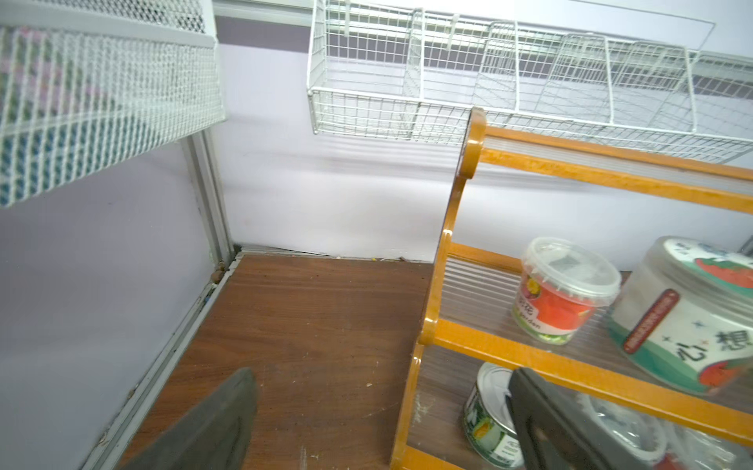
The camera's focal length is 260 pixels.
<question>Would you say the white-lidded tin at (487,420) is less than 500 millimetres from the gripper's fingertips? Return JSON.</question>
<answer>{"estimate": true}</answer>
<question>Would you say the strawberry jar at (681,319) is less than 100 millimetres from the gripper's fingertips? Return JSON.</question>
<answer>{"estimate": false}</answer>
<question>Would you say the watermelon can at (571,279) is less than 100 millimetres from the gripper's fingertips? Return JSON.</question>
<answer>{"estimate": false}</answer>
